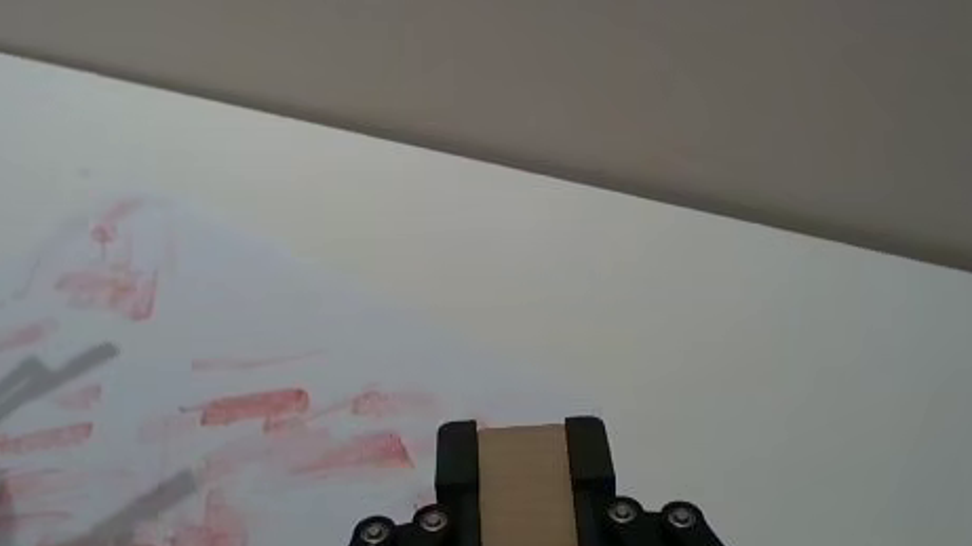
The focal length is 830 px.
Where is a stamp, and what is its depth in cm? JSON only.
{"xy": [532, 513], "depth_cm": 14.6}
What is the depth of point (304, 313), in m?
0.369
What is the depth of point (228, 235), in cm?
41.4
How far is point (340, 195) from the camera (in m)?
0.438
